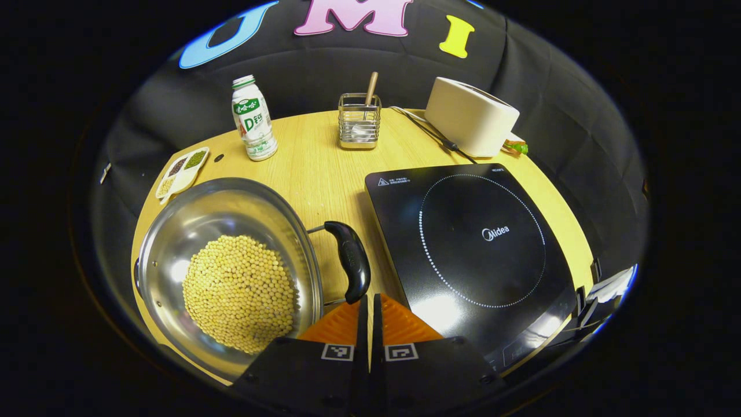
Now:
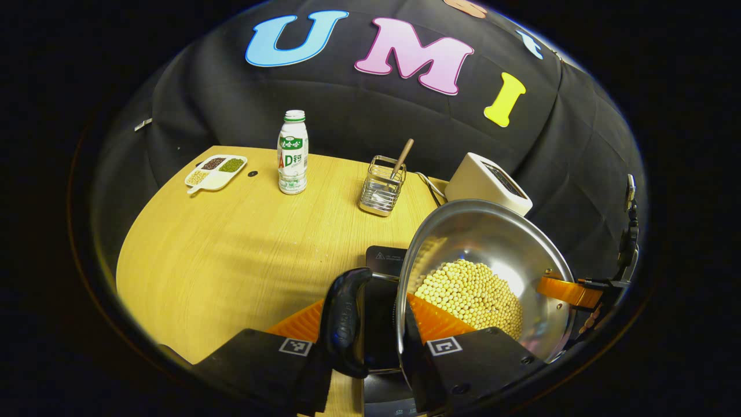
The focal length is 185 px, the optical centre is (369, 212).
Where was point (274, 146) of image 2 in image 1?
[232, 122]
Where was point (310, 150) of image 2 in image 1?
[271, 115]
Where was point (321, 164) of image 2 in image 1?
[287, 124]
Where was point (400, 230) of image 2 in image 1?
[392, 157]
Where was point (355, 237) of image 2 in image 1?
[347, 176]
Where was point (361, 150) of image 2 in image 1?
[326, 104]
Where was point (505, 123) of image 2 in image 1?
[463, 54]
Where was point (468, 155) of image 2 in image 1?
[437, 79]
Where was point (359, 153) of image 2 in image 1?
[325, 106]
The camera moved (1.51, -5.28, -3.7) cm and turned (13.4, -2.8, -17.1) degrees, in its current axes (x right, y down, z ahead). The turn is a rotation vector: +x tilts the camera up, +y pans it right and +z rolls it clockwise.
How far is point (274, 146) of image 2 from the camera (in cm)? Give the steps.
Same point in image 1: (232, 122)
Lens distortion: too large to triangulate
Depth by eye ≈ 55.1 cm
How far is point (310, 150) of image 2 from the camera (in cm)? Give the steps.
Same point in image 1: (271, 115)
Lens distortion: too large to triangulate
Depth by eye ≈ 58.7 cm
